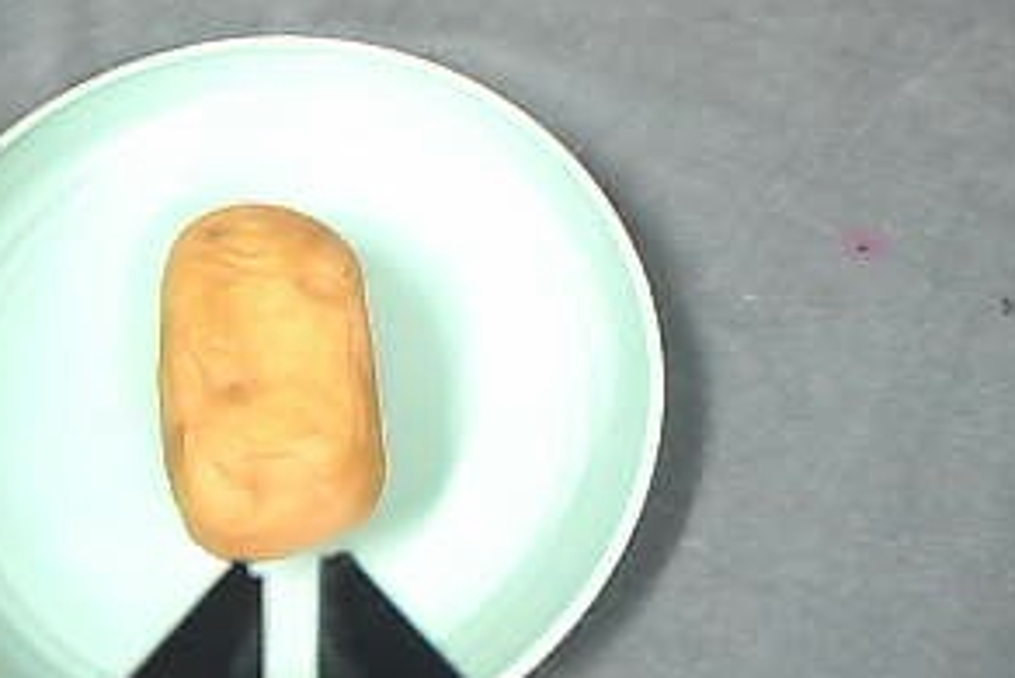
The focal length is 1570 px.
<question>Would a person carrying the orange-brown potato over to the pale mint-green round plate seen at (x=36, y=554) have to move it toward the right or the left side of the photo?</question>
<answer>left</answer>
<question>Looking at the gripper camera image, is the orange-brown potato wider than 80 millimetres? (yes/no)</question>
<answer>No</answer>
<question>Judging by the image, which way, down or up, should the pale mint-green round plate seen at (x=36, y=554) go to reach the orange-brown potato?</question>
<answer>up</answer>
